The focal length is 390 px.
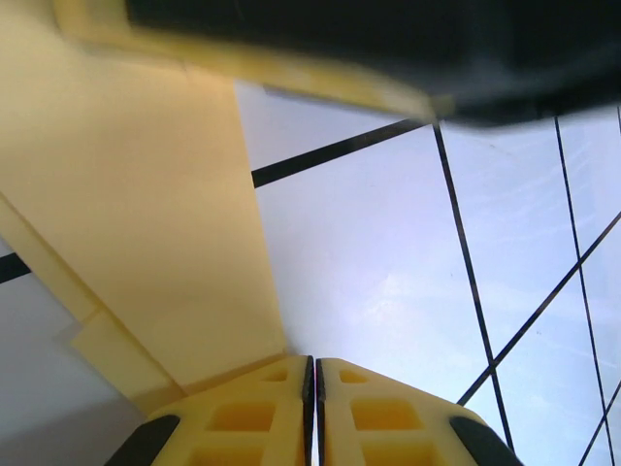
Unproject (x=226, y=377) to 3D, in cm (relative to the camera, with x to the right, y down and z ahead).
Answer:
(-1.8, 3.1, 8.5)

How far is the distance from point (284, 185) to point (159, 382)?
51 mm

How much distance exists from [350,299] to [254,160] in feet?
0.15

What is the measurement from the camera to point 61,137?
0.07 metres

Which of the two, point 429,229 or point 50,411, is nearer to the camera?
point 50,411

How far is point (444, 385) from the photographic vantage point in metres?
0.13

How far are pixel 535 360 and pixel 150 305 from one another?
174 millimetres

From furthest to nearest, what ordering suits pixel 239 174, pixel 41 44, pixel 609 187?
pixel 609 187
pixel 239 174
pixel 41 44

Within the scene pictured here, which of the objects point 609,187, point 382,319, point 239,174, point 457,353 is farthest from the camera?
point 609,187

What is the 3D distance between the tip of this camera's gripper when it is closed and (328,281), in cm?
2.4

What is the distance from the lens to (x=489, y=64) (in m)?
0.03

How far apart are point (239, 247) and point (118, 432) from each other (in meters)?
0.04

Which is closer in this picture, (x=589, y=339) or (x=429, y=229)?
(x=429, y=229)

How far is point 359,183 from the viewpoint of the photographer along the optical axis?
0.357 ft

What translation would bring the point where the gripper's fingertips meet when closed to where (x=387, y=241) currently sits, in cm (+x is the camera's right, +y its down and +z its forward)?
(2.2, -3.2, 2.2)

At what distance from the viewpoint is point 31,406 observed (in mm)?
64

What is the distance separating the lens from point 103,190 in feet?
0.23

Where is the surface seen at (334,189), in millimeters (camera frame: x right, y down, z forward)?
(7, -12, 103)

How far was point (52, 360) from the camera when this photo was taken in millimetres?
66

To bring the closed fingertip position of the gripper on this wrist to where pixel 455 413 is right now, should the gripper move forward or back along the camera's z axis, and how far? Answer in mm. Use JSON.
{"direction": "back", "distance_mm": 29}

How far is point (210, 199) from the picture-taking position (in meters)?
0.08

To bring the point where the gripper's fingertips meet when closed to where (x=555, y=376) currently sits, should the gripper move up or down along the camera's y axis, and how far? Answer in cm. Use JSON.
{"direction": "down", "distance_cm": 3.5}

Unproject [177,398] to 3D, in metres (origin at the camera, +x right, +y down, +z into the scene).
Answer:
(-0.027, 0.034, 0.078)

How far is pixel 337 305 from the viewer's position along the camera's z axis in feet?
0.34

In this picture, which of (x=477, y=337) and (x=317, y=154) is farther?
(x=477, y=337)

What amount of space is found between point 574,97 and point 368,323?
3.04 inches

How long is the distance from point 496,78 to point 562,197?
19.4 cm
